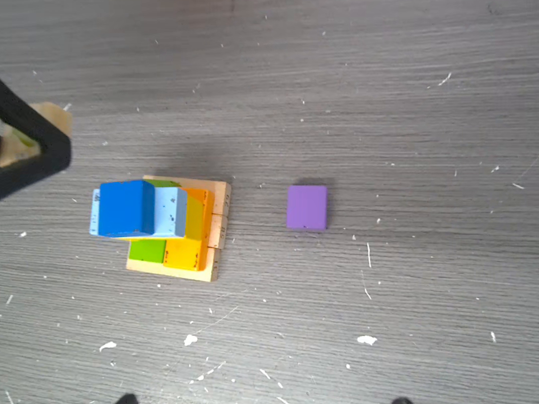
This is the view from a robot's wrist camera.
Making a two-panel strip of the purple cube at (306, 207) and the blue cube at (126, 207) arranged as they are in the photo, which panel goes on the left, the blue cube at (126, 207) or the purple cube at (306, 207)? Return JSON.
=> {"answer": "the blue cube"}
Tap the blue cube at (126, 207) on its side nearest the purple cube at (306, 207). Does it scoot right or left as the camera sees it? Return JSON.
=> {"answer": "left"}
